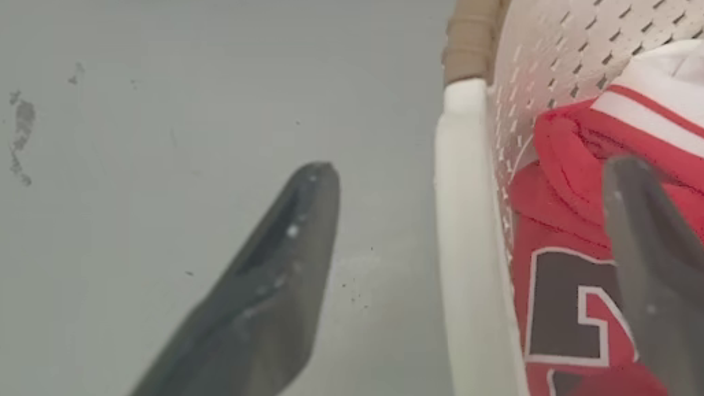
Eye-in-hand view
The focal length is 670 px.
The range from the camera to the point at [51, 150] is 28.8 cm.
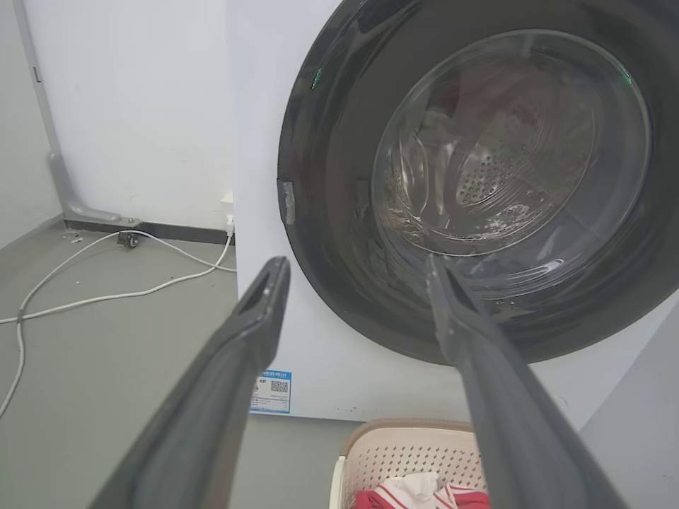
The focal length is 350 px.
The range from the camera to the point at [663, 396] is 74.2 cm.
